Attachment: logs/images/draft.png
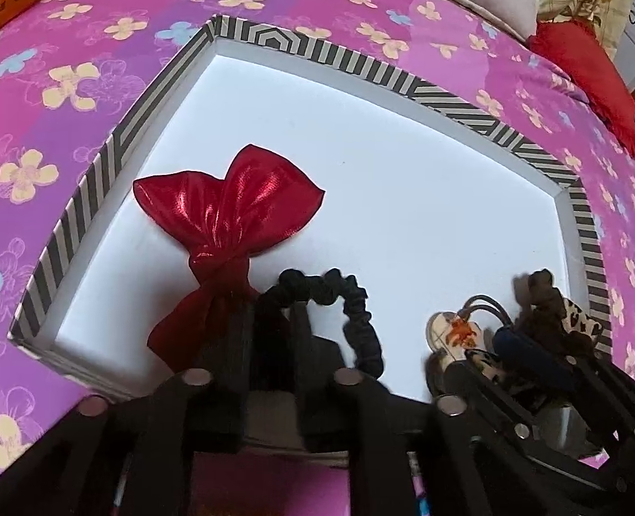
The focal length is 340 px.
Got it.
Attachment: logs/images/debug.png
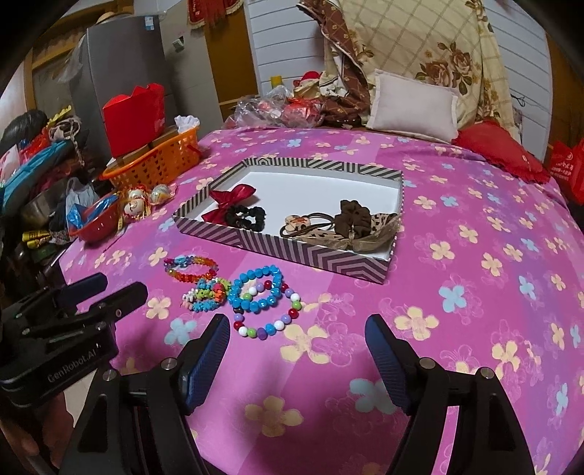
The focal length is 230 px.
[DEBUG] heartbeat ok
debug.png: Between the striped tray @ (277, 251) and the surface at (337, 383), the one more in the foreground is the surface at (337, 383).
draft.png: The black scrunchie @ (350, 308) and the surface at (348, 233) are four centimetres apart.
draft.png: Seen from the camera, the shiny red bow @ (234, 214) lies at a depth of fourteen centimetres.
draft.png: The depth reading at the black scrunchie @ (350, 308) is sixteen centimetres.
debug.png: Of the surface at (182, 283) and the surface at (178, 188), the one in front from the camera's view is the surface at (182, 283).
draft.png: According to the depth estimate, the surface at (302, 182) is fifteen centimetres from the camera.
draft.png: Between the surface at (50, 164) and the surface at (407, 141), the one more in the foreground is the surface at (50, 164).
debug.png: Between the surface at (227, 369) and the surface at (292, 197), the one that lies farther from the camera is the surface at (292, 197).
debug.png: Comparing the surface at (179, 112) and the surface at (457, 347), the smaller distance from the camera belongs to the surface at (457, 347).
